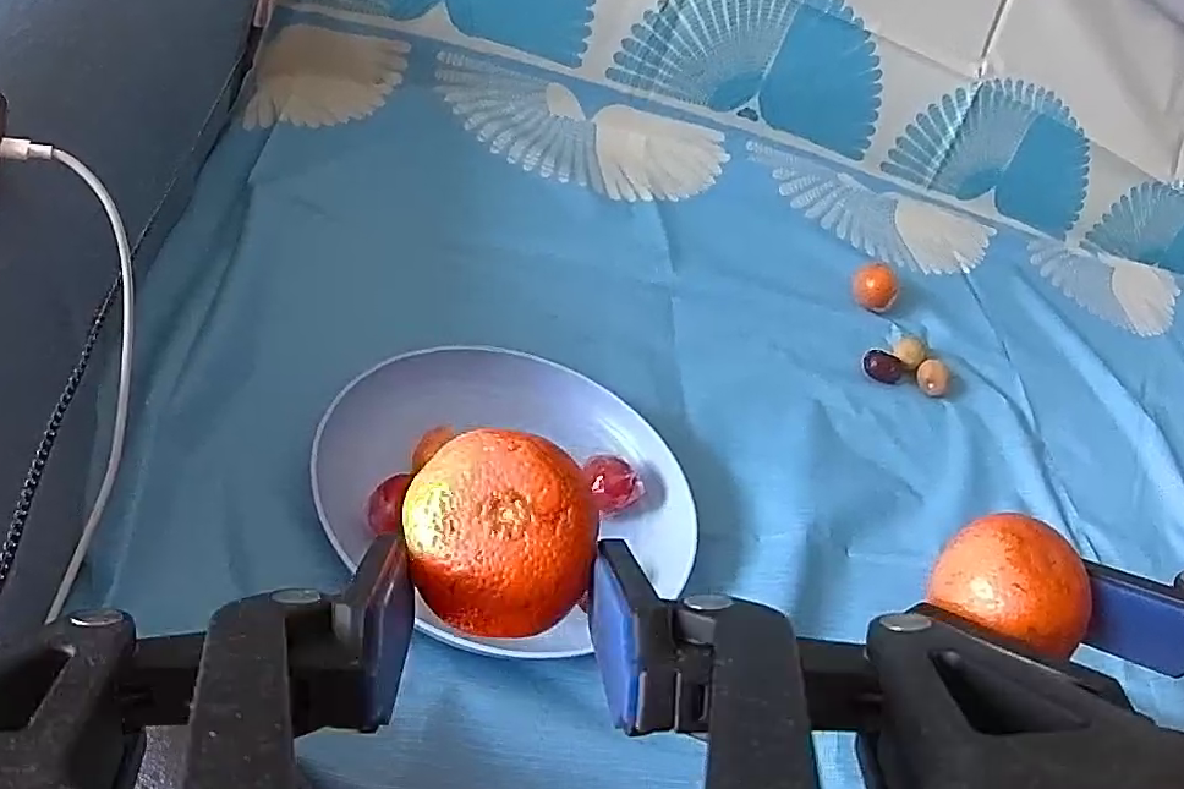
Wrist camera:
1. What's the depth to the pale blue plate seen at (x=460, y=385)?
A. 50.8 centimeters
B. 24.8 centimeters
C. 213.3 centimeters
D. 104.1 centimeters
A. 50.8 centimeters
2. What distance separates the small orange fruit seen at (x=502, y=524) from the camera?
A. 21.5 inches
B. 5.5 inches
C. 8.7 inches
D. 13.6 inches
B. 5.5 inches
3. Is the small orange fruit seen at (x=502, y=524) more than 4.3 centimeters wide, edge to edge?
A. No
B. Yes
A. No
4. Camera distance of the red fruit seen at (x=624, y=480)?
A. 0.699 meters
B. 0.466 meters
B. 0.466 meters
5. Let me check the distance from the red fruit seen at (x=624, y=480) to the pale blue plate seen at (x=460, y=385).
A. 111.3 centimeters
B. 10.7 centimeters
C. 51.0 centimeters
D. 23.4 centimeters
B. 10.7 centimeters
